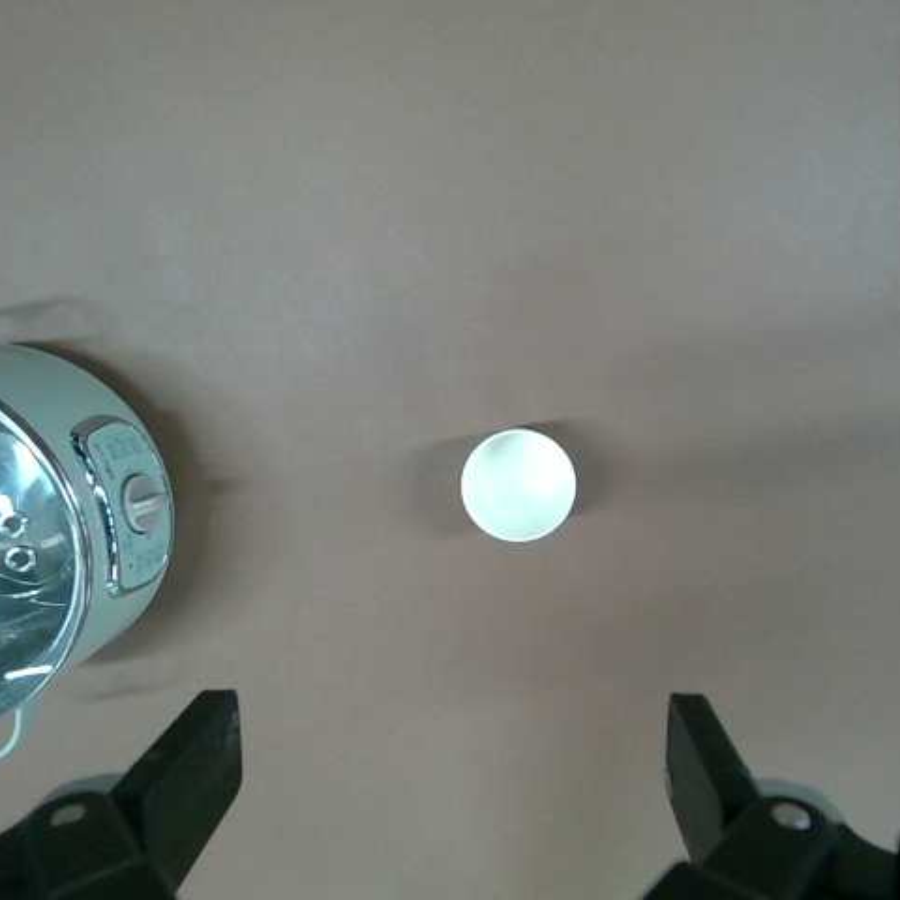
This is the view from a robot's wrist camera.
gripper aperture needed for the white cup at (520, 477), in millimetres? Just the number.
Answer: 76
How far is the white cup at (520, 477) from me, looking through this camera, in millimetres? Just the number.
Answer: 493
